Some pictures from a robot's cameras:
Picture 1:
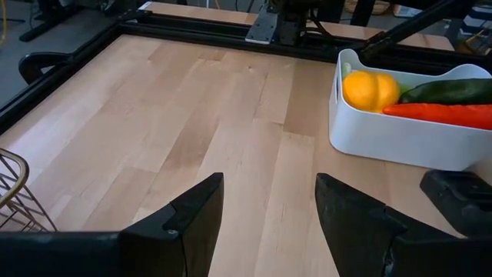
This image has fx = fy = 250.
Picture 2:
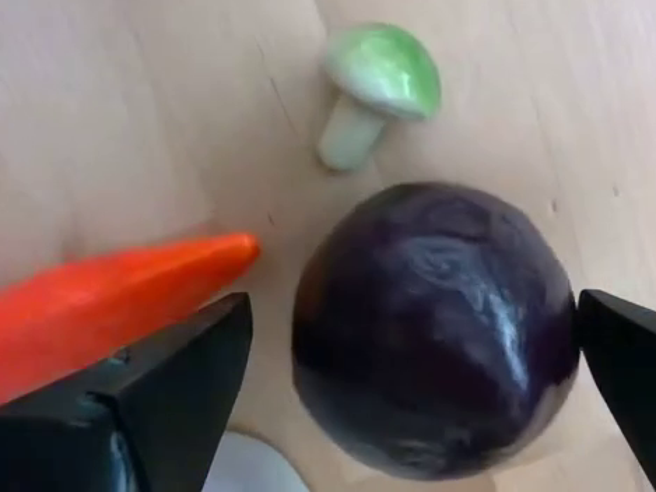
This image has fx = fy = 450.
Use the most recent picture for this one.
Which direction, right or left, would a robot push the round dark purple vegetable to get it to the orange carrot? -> Left.
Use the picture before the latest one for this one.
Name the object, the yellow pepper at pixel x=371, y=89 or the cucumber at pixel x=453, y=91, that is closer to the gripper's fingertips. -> The yellow pepper.
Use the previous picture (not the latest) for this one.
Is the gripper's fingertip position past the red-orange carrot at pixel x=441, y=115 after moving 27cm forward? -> Yep.
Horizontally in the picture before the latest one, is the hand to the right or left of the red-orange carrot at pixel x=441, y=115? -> Left.
